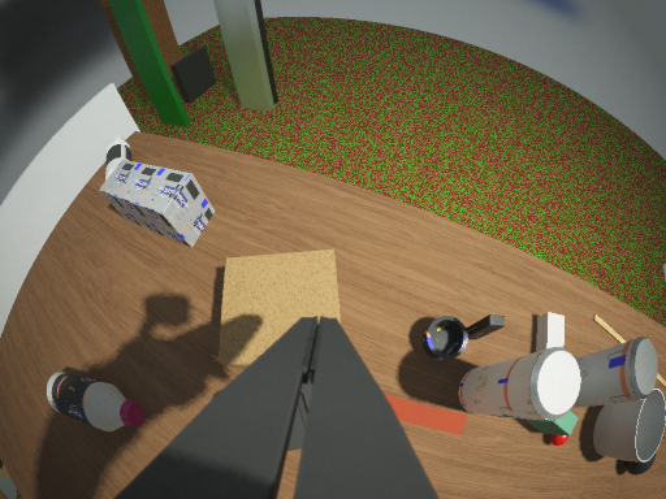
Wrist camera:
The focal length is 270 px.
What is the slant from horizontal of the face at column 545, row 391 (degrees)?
about 1 deg

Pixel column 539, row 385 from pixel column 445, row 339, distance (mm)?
about 144mm

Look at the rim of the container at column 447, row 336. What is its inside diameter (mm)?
about 37mm

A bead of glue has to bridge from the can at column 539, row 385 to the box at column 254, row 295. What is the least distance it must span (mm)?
about 126mm

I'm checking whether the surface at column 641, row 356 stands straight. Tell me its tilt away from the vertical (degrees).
about 88 deg

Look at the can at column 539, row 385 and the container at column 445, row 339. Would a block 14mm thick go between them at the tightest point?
yes

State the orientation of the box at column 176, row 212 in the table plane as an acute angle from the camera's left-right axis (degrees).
about 20 deg

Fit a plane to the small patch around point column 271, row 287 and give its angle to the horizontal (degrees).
about 0 deg

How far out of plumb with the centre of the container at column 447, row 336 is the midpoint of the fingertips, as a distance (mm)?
about 118mm

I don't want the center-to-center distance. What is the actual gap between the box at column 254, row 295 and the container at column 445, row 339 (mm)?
about 85mm

